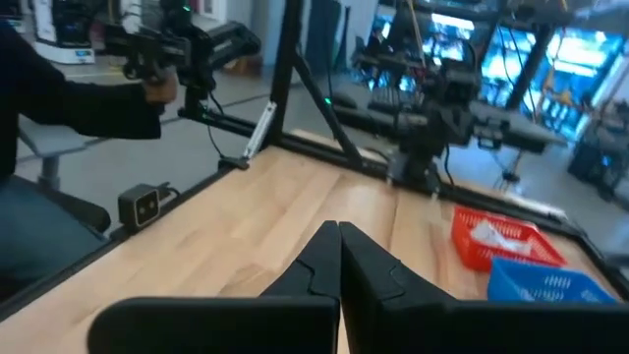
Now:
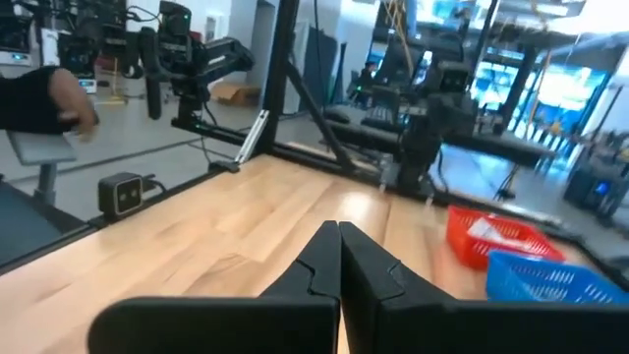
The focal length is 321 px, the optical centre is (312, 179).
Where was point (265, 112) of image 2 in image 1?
[273, 105]
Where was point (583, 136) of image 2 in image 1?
[593, 106]
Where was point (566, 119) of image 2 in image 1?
[577, 86]
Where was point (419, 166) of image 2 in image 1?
[425, 161]
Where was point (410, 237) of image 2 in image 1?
[416, 236]
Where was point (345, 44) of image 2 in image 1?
[349, 7]
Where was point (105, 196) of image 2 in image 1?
[125, 209]
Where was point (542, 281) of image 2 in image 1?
[540, 287]
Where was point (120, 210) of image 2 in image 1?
[140, 222]
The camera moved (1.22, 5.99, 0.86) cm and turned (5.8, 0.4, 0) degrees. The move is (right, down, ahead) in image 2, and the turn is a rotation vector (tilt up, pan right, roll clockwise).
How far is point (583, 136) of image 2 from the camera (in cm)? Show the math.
Match in image 1: (593, 106)
Lens distortion: small
Corrected for the turn = (593, 106) rotated by (-5.8, -0.4, 0) degrees = (584, 140)
Parallax in y = 140 − 136 = 4 px, too small to triangulate
Depth ≈ 377.0 cm
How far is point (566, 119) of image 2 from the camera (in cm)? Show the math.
Match in image 1: (577, 86)
Lens distortion: small
Corrected for the turn = (577, 86) rotated by (-5.8, -0.4, 0) degrees = (567, 121)
Parallax in y = 121 − 119 = 2 px, too small to triangulate
Depth ≈ 373.4 cm
